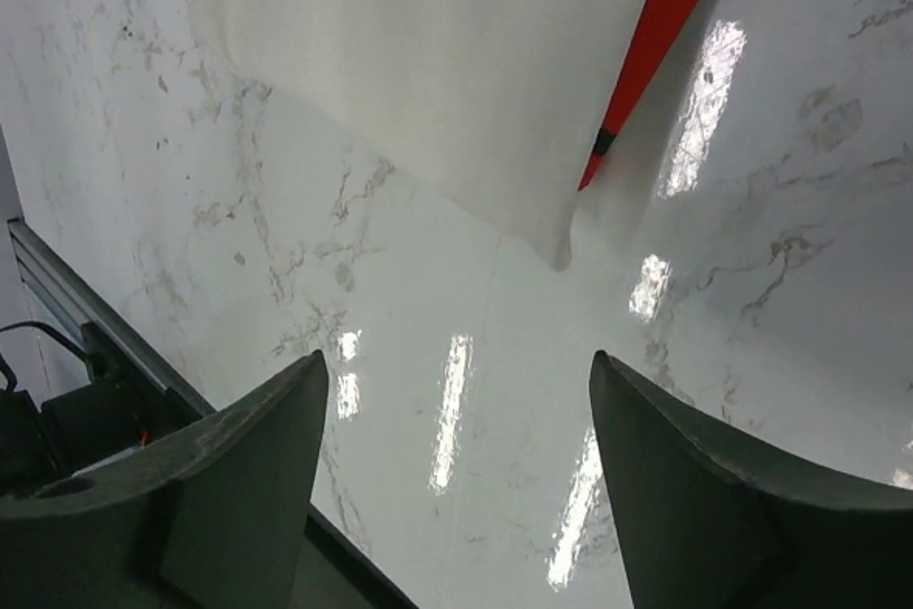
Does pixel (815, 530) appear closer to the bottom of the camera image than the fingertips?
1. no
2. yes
2. yes

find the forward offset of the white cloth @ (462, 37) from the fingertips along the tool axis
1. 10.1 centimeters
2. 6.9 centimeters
2. 6.9 centimeters

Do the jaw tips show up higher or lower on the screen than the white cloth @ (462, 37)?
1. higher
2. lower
2. lower

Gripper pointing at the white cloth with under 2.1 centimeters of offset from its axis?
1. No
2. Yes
1. No

